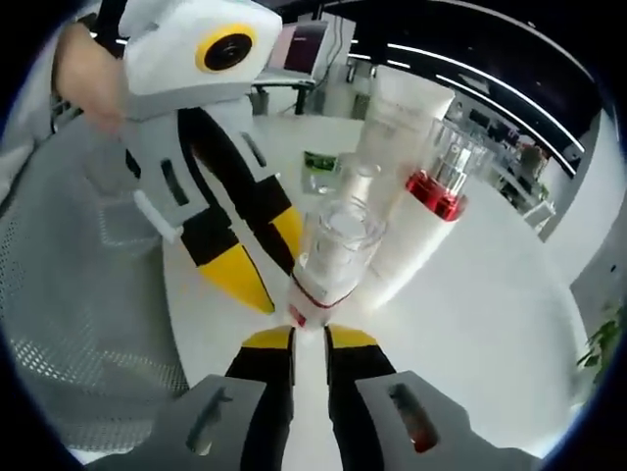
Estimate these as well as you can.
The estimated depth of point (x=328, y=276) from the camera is 8 cm.
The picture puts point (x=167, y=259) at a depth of 18 cm.
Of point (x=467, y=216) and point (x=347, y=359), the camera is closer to point (x=347, y=359).
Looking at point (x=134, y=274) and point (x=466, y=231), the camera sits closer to point (x=134, y=274).
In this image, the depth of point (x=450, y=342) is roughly 16 cm.
